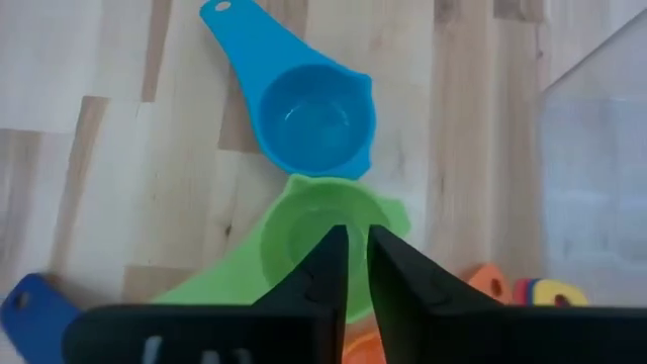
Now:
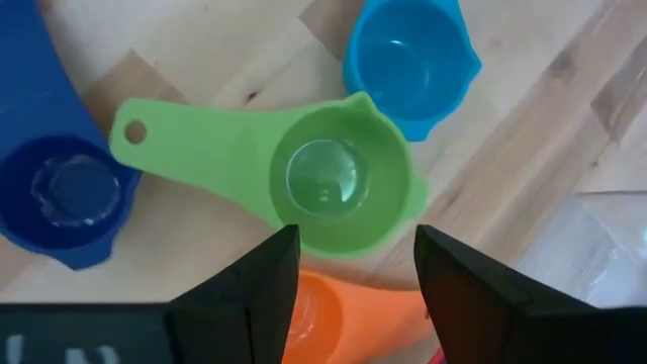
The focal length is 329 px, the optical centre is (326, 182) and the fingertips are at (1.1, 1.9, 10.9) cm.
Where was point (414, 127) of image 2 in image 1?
[356, 162]
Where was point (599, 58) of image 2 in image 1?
out of view
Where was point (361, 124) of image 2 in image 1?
[312, 193]
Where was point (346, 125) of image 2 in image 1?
[303, 200]
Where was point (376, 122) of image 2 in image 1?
[318, 186]
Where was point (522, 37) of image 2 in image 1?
[394, 19]
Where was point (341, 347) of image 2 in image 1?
out of view
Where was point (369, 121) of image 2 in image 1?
[314, 188]
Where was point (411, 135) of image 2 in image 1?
[357, 172]
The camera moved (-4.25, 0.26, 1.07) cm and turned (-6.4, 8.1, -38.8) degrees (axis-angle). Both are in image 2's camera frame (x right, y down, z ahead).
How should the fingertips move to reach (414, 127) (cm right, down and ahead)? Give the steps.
Match in image 1: (356, 162)
Lens distortion: small
With the camera's turn undone = (356, 162) rotated by (6.4, -8.1, 38.8) degrees = (331, 136)
Parallax in x = 331 − 414 = -83 px
Pixels from centre = 331 − 326 = 5 px
Depth = (focal length × move right − pixels from centre × move ahead) / parallax = (329 × (-4.25) − 5 × 1.07) / (-83) = (-1398.25 − 5.35) / (-83) = -1403.6 / (-83) = 16.9 cm
Right of the camera = (x − centre x) × depth / focal length = (414 − 326) × 16.9 / 329 = 4.5 cm
Down from the camera = (y − centre y) × depth / focal length = (127 − 182) × 16.9 / 329 = -2.8 cm
Offset = (right, down, depth) − fingertips = (4.5, -2.8, 16.9) − (1.1, 1.9, 10.9) = (3.4, -4.7, 6.0) cm
If I closed now, would that point be between the fingertips? no
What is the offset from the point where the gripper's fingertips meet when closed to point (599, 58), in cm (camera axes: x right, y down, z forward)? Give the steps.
Match in image 1: out of view, so can't triangulate
Depth by eye ≈ 23.2 cm
Right of the camera ≈ 19.6 cm
Down from the camera ≈ -8.9 cm
Offset = (right, down, depth) − fingertips = (19.6, -8.9, 23.2) − (1.1, 1.9, 10.9) = (18.5, -10.8, 12.3) cm
If I closed now, would that point be between the fingertips? no
